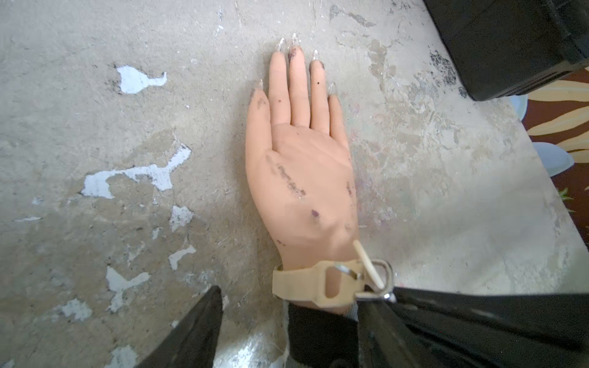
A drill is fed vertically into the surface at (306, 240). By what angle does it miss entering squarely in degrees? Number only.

29

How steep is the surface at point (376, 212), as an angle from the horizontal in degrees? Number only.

0

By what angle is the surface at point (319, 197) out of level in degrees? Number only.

19

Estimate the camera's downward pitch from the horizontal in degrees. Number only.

64

